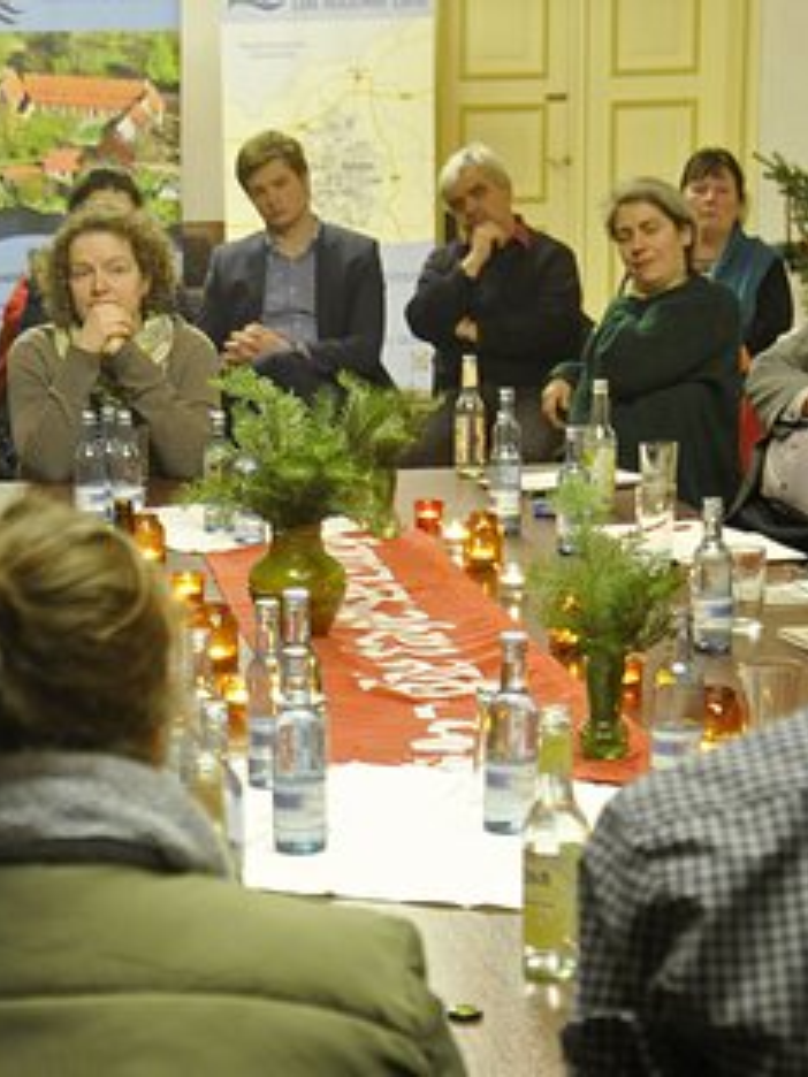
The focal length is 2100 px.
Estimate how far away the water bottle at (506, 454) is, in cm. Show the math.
Edge pixels: (505, 388), (503, 537)
True size: about 29.1 cm
Size in the image = sqrt((505 - 503)^2 + (537 - 388)^2) = 149 px
Depth = focal length * true size / size in the image = 2100 * 29.1 / 149 = 410.1 cm
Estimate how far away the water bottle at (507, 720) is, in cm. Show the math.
Edge pixels: (511, 630), (504, 835)
True size: about 21.8 cm
Size in the image = sqrt((511 - 504)^2 + (835 - 630)^2) = 205 px
Depth = focal length * true size / size in the image = 2100 * 21.8 / 205 = 223.3 cm
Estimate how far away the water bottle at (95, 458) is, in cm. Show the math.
Edge pixels: (88, 409), (100, 518)
True size: about 22.7 cm
Size in the image = sqrt((100 - 88)^2 + (518 - 409)^2) = 110 px
Depth = focal length * true size / size in the image = 2100 * 22.7 / 110 = 433.4 cm
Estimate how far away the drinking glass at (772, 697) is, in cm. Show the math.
Edge pixels: (760, 661), (760, 726)
True size: about 7.4 cm
Size in the image = 726 - 661 = 65 px
Depth = focal length * true size / size in the image = 2100 * 7.4 / 65 = 239.1 cm
